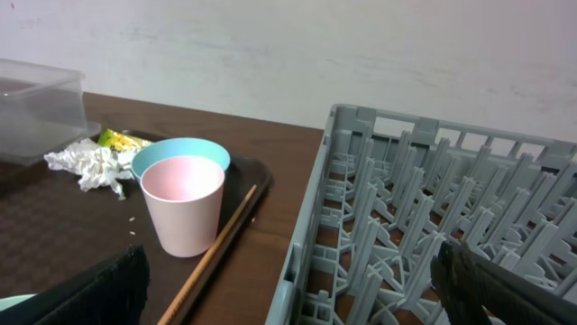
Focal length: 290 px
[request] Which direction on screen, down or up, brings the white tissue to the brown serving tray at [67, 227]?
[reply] down
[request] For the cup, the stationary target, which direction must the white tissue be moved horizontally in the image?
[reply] right
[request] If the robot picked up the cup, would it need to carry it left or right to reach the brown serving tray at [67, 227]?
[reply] left
